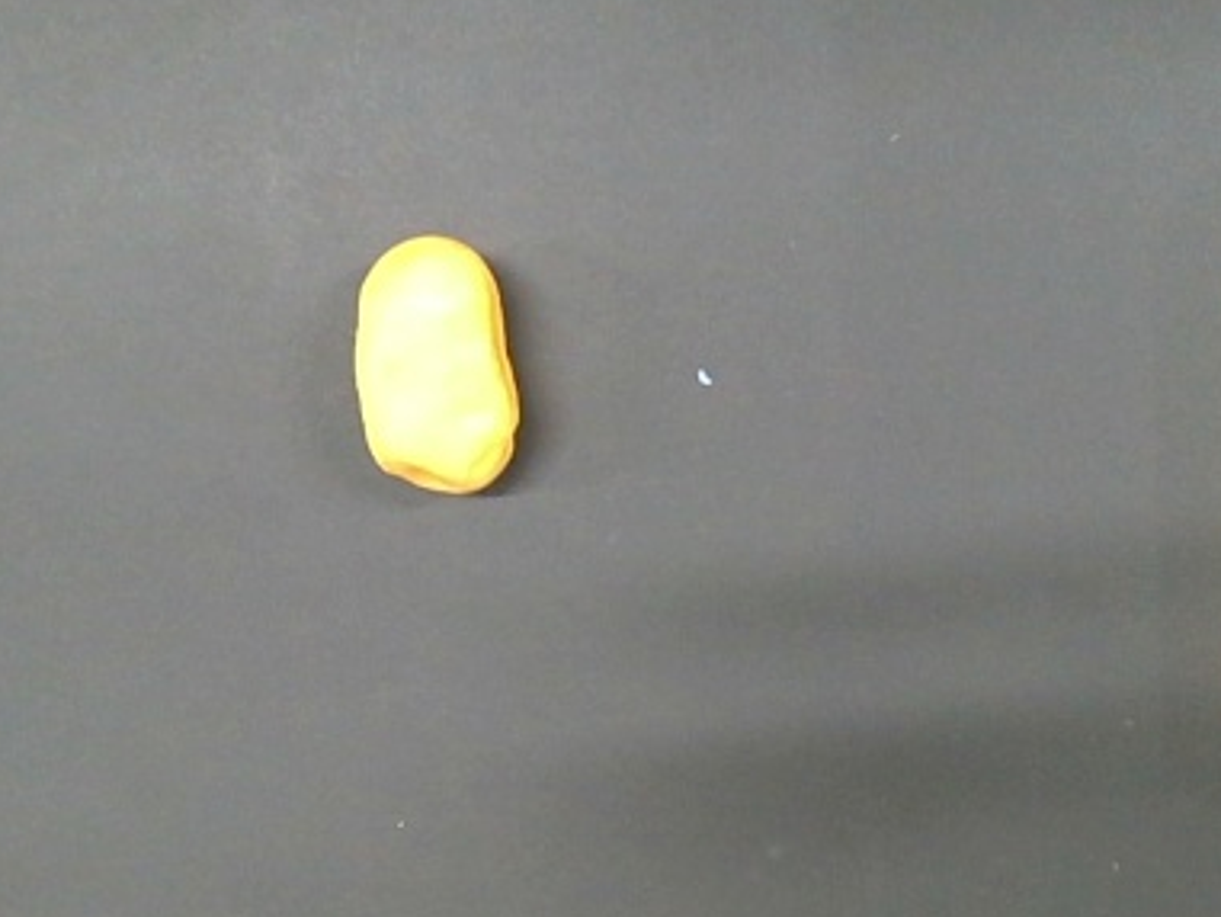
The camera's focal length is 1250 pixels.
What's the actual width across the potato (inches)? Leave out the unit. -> 2.1
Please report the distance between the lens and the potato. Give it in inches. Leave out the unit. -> 17.4
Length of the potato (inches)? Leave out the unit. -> 3.6
